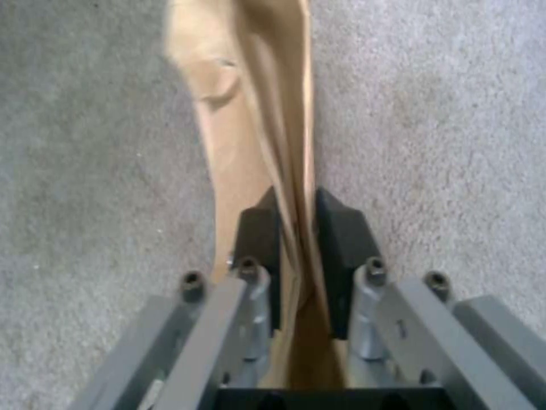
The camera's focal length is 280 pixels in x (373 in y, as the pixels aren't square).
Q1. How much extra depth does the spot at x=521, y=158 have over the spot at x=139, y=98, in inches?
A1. 1.3

